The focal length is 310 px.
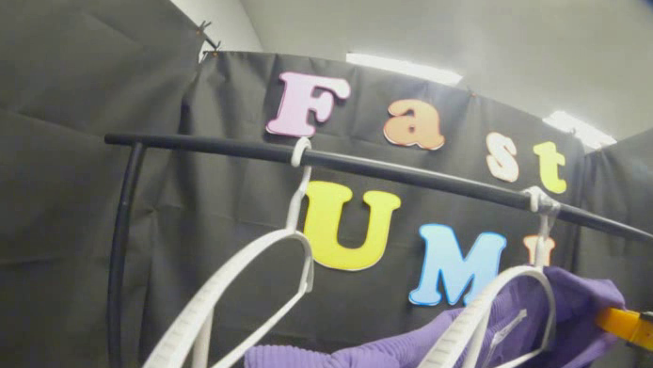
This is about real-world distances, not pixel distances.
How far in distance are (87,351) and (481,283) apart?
1303 millimetres

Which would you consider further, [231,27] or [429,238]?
[231,27]

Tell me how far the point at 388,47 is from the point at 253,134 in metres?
2.35

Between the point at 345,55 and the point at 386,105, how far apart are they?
221.2 centimetres

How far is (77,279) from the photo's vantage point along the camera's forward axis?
1.794 feet

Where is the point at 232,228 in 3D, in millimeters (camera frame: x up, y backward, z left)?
(-156, -909, 297)

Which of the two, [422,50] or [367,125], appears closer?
[367,125]

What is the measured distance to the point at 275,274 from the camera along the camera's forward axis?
887mm

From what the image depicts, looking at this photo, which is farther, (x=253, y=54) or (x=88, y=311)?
(x=253, y=54)

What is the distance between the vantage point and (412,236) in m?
0.98

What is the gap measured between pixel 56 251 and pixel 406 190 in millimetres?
1103

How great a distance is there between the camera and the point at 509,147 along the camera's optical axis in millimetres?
1142

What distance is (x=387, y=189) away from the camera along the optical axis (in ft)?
3.40

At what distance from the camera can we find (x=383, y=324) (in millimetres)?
861

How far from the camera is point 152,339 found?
0.73 meters

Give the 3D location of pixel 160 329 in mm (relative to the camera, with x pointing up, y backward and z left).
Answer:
(-524, -747, 529)

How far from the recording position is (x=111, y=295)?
0.27 meters
